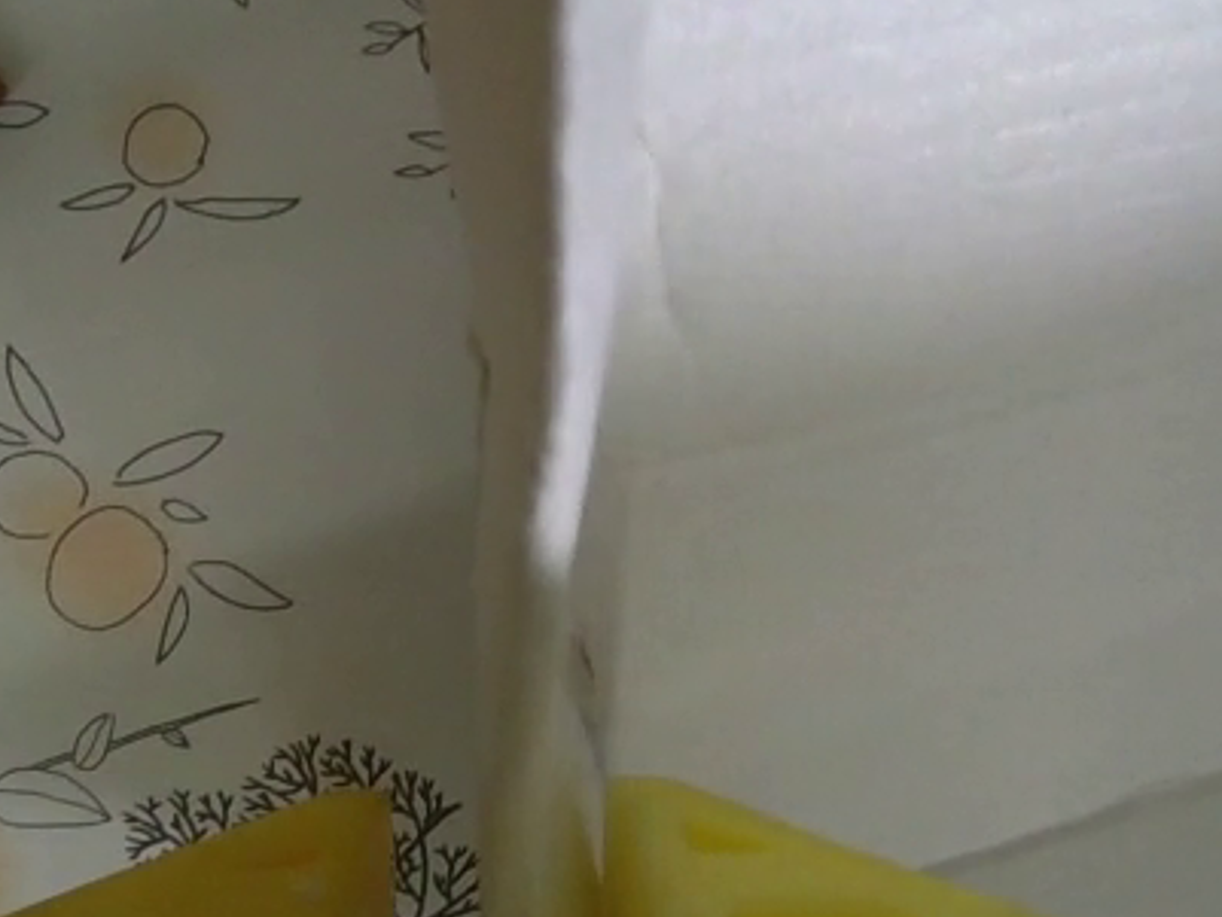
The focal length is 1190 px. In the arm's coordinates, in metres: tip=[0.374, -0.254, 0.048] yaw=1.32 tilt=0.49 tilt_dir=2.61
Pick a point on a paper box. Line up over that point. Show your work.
Paper box: pixel (955, 226)
Spot straight below the gripper: (455, 746)
Gap right in the image ≈ 0.053 m
Gap up in the image ≈ 0.054 m
Image right, in the arm's axes = (cos(yaw), sin(yaw)) = (cos(1.32), sin(1.32)) = (0.248, 0.969)
Image up, in the arm's axes = (-sin(yaw), cos(yaw)) = (-0.969, 0.248)
Move = gap right * image right + gap up * image up = 0.053 * (0.248, 0.969) + 0.054 * (-0.969, 0.248) = (-0.039, 0.065) m
Target = tip + move = (0.374, -0.254) + (-0.039, 0.065) = (0.335, -0.189) m
Distance to move = sqrt((-0.039)^2 + 0.065^2) = 0.076 m
Lined up before the move (within 0.02 m)? 0.076 >= 0.02, so no
